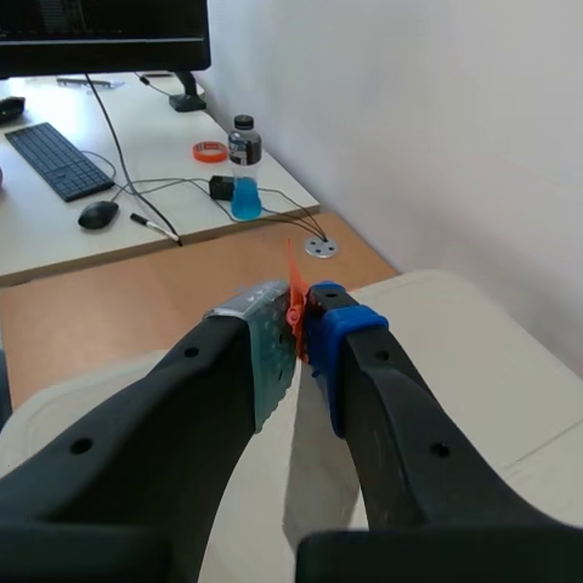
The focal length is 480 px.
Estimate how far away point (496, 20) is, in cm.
63.4
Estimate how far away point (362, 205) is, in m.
1.03
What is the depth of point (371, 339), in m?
0.10
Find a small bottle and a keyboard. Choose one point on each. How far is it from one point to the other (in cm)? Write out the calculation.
Small bottle: at (244, 140), depth ~ 94.4 cm
Keyboard: at (74, 176), depth ~ 108.9 cm
Difference in the image plane ~ 42.8 cm
Depth difference = 108.9 - 94.4 = 14.5 cm
Total distance = sqrt(difference in the image plane**2 + depth difference**2) = sqrt(42.8**2 + 14.5**2) = 45.2 cm
